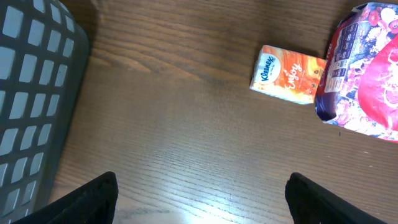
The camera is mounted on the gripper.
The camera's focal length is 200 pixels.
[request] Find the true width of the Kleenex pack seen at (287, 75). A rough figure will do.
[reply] 7 centimeters or so.
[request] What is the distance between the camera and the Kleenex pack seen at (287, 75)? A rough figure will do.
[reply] Approximately 23 centimeters.
